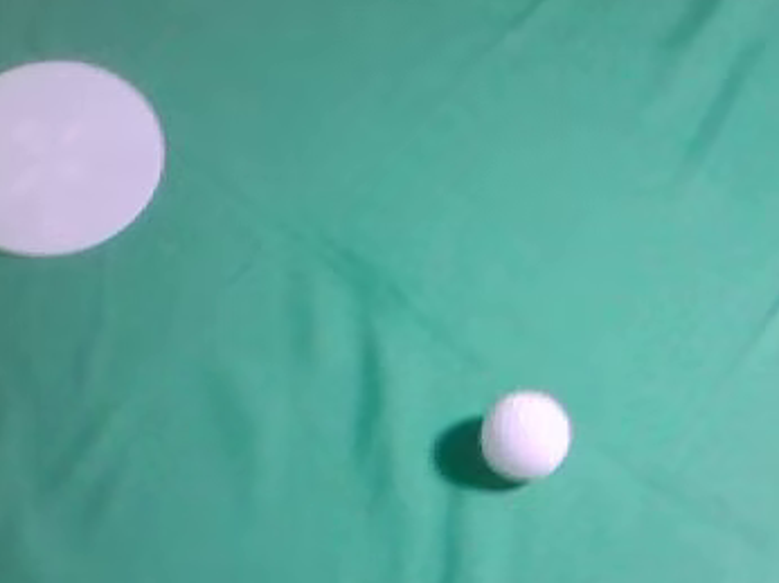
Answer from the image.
[request] For a two-finger grasp, how wide is the ball at 525,428?
[reply] 4.1 cm
[request] Could you tell me how far apart the ball at 525,428 and the white round plate at 50,158 really are?
[reply] 33.8 cm
